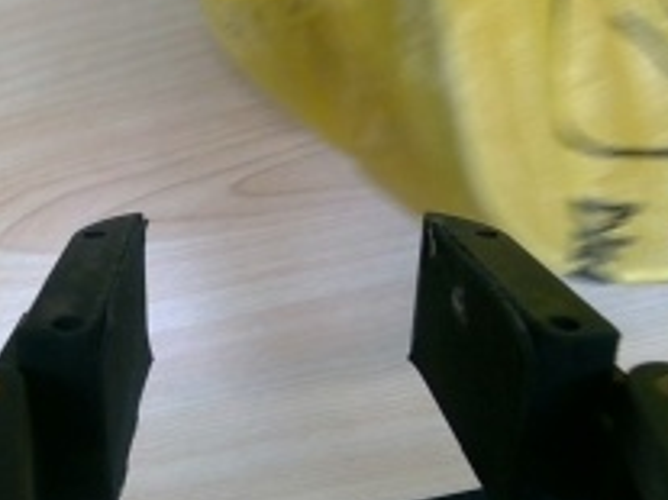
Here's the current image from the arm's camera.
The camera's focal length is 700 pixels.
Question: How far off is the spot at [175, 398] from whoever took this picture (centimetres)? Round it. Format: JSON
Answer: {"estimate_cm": 27}

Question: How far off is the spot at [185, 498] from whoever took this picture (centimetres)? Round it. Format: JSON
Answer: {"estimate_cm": 28}

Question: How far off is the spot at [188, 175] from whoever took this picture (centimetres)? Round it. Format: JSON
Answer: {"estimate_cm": 25}

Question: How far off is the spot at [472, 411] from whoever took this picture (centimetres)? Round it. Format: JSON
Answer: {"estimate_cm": 9}

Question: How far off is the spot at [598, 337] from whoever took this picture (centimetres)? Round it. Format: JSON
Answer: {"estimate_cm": 8}

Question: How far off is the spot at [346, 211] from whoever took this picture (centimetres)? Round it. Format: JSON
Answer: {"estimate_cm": 26}

